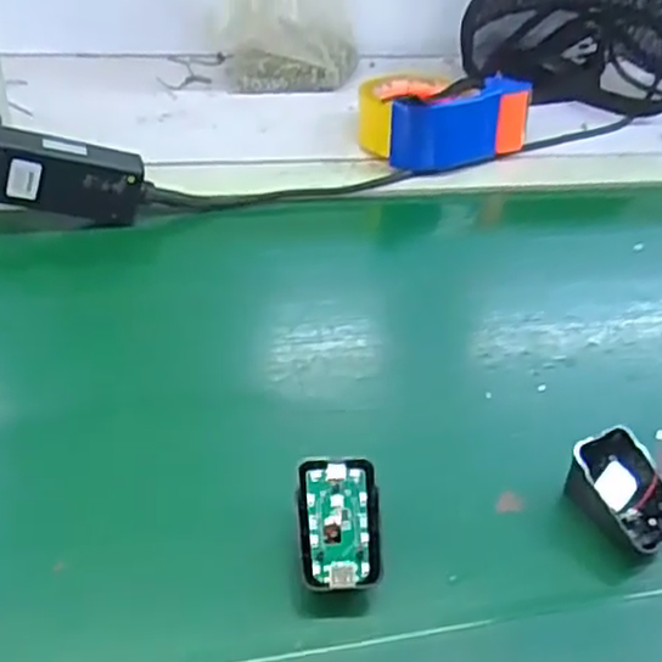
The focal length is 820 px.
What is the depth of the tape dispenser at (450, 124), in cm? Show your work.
Opposite edges: (387, 142), (528, 108)
Physical span ≈ 13.7 cm
Span in pixels = √((528 − 387)² + (142 − 108)²) = 145 px
Distance = focal length × physical span ÷ span in pixels = 820 × 13.7 ÷ 145 = 77.5 cm
